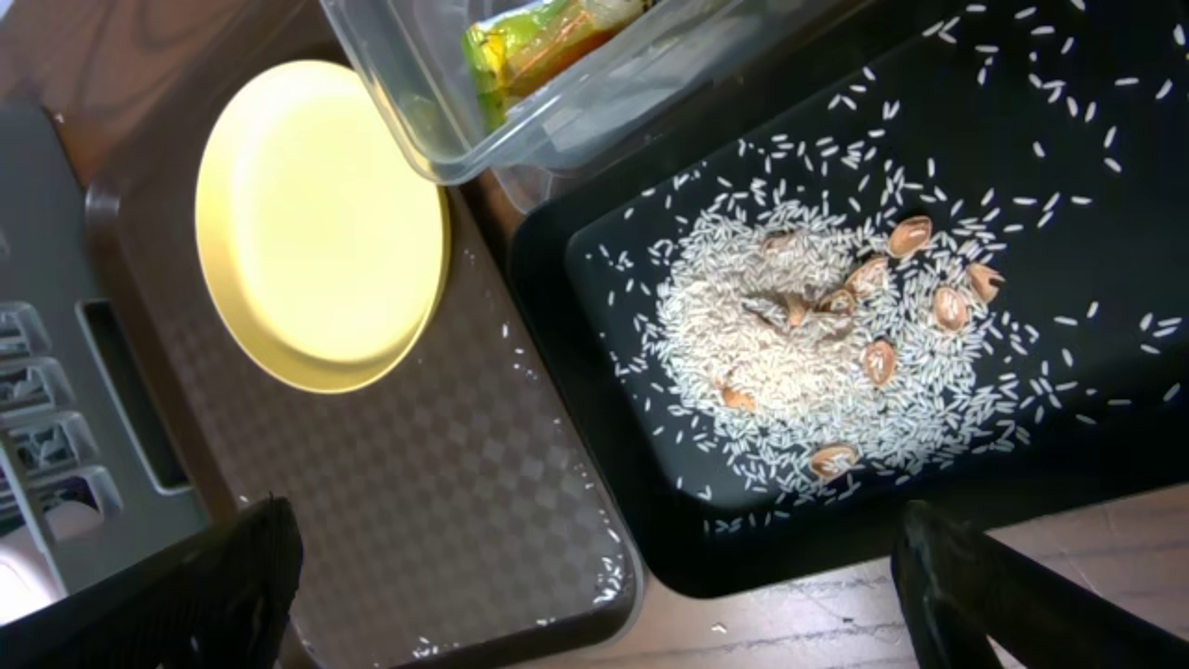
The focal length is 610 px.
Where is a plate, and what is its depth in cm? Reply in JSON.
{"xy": [320, 216], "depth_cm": 35.7}
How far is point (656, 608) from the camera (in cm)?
31.2
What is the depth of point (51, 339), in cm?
39.6
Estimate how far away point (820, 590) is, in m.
0.28
